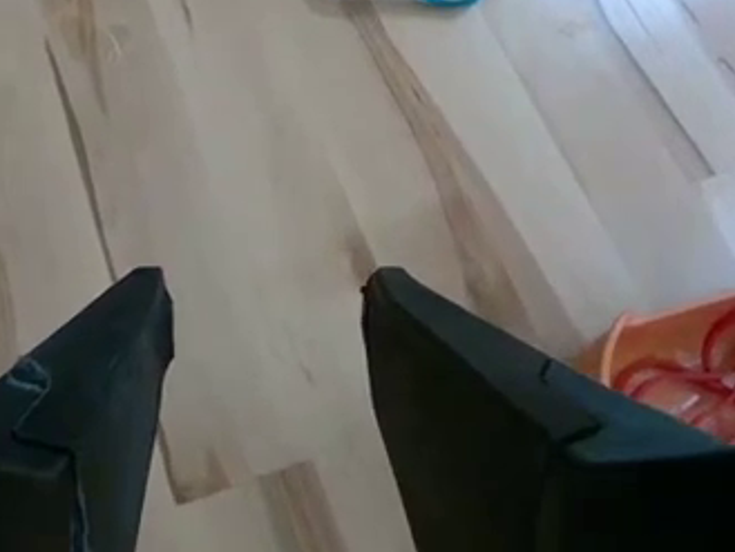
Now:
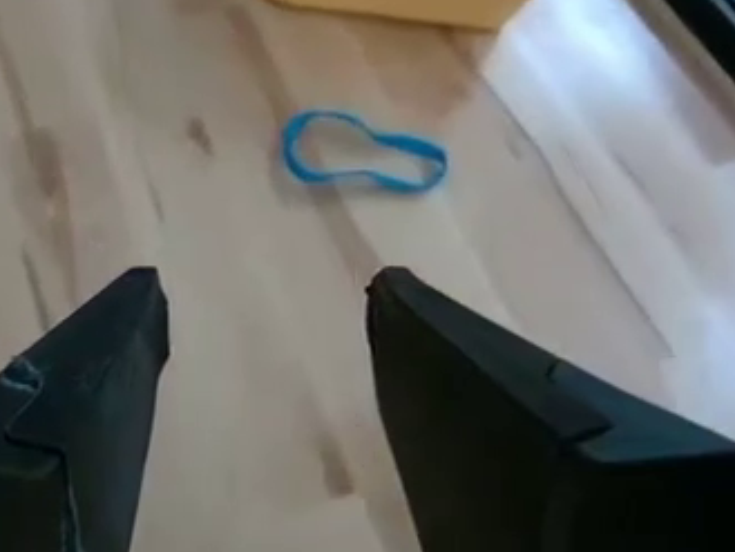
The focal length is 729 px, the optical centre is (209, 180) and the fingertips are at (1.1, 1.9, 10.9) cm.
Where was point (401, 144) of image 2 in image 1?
out of view
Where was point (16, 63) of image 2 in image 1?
out of view
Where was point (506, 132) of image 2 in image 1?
out of view
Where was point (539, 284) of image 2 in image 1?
[579, 104]
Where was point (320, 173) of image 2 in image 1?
out of view
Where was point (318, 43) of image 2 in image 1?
out of view
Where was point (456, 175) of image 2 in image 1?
out of view
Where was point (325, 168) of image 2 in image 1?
out of view
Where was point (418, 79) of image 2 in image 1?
out of view
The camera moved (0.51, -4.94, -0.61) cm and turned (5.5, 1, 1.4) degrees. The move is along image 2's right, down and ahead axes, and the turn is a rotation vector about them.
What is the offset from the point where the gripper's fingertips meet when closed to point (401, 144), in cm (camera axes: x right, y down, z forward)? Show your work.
Same point in image 1: out of view, so can't triangulate
Depth ≈ 32.3 cm
Right of the camera = (x - centre x) × depth / focal length = (401 - 209) × 32.3 / 729 = 8.5 cm
Down from the camera = (y - centre y) × depth / focal length = (144 - 180) × 32.3 / 729 = -1.6 cm
Offset = (right, down, depth) - fingertips = (8.5, -1.6, 32.3) - (1.1, 1.9, 10.9) = (7.4, -3.5, 21.4) cm
Between the fingers? no
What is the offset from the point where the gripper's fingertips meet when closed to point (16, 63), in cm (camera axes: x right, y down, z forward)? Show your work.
Same point in image 1: out of view, so can't triangulate
Depth ≈ 32.7 cm
Right of the camera = (x - centre x) × depth / focal length = (16 - 209) × 32.7 / 729 = -8.7 cm
Down from the camera = (y - centre y) × depth / focal length = (63 - 180) × 32.7 / 729 = -5.2 cm
Offset = (right, down, depth) - fingertips = (-8.7, -5.2, 32.7) - (1.1, 1.9, 10.9) = (-9.8, -7.1, 21.8) cm
Between the fingers? no
